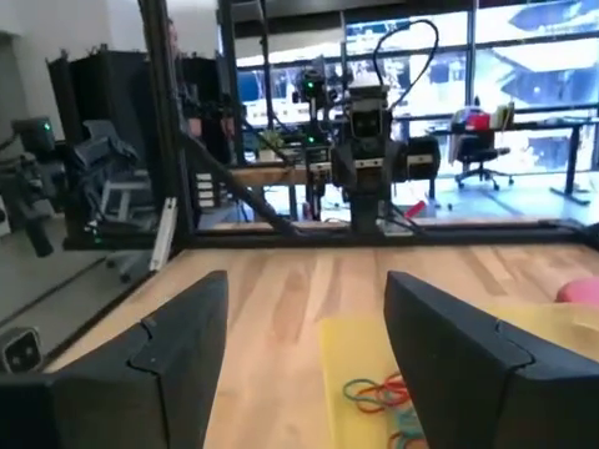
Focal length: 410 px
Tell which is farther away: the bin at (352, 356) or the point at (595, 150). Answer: point at (595, 150)
